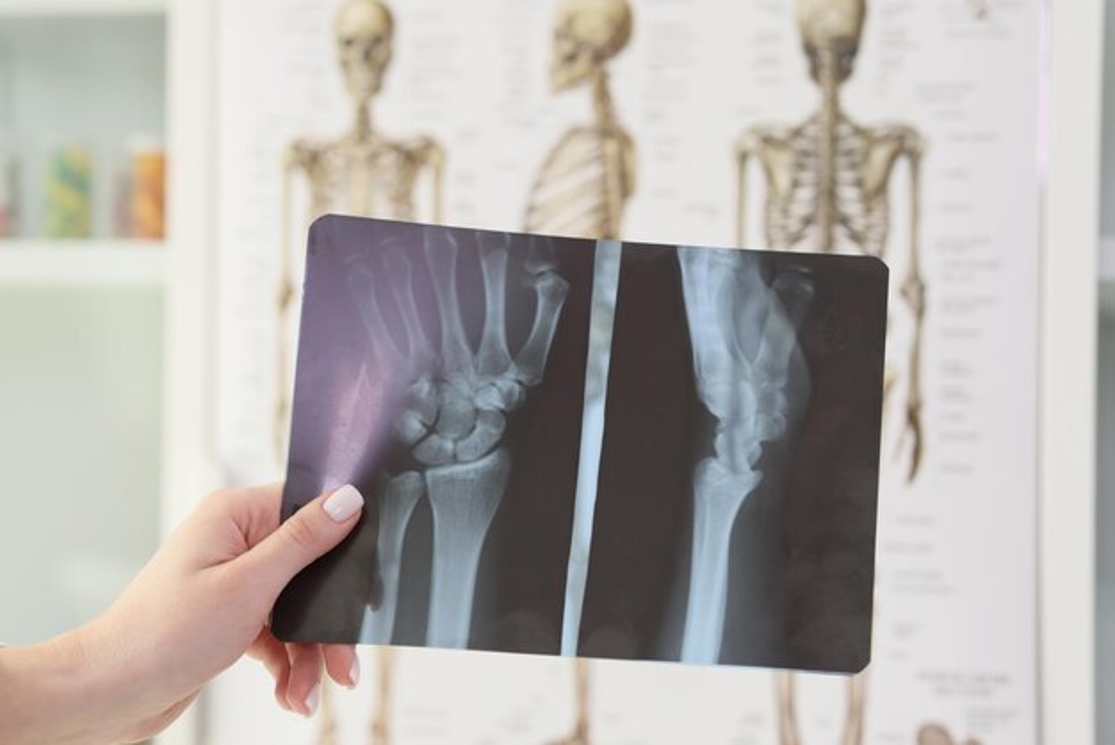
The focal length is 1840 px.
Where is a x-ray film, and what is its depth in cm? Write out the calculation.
Location: (588, 446)
Endpoints: (294, 414), (877, 478)
Size in pixels = sqrt((877 - 294)**2 + (478 - 414)**2) = 587 px
Actual size ~ 23.8 cm
Depth = focal length * actual size / size in pixels = 1840 * 23.8 / 587 = 74.6 cm
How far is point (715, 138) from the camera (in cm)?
104.4
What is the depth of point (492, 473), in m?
0.74
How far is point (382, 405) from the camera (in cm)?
74.1
